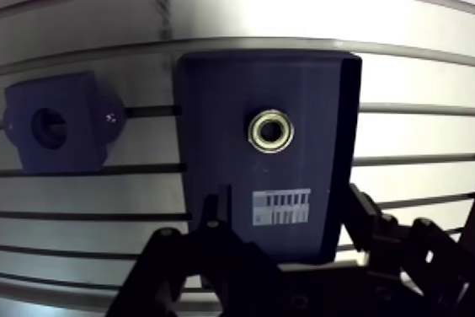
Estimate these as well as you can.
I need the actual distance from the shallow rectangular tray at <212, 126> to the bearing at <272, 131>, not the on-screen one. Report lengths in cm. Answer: Measured in 3D, the distance from the shallow rectangular tray at <212, 126> to the bearing at <272, 131> is 4.6 cm.
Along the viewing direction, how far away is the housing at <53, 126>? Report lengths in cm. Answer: The z-distance from the camera to the housing at <53, 126> is 23.9 cm.
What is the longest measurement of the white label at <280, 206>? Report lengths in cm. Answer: Tip to tip, the white label at <280, 206> measures about 5.1 cm.
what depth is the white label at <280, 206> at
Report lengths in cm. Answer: The white label at <280, 206> appears at a camera distance of 28.0 cm.
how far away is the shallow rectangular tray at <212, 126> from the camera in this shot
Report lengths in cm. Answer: The shallow rectangular tray at <212, 126> appears at a camera distance of 24.6 cm.
